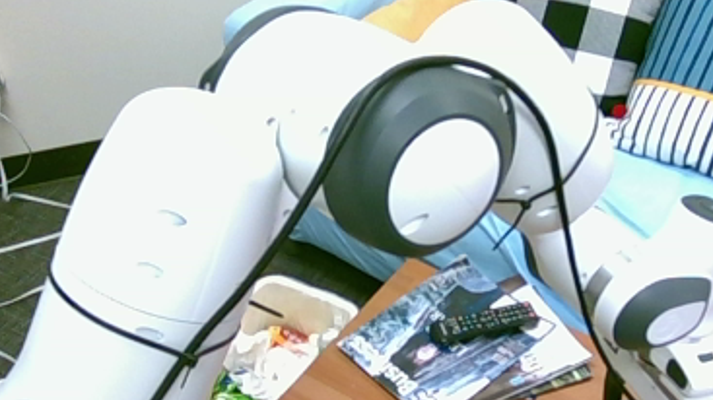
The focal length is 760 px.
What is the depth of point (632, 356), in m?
0.882
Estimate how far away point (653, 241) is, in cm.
71.9
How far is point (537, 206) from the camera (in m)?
0.533
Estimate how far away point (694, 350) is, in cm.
78.5
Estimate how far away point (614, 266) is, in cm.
71.3
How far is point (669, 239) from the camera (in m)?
0.714
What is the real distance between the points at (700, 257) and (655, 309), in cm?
7.2
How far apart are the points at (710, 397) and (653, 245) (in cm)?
18.3
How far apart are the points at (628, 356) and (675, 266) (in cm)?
21.1
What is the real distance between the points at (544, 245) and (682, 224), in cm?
13.0
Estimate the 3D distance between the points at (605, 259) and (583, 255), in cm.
2.3
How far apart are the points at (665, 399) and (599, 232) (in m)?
0.217
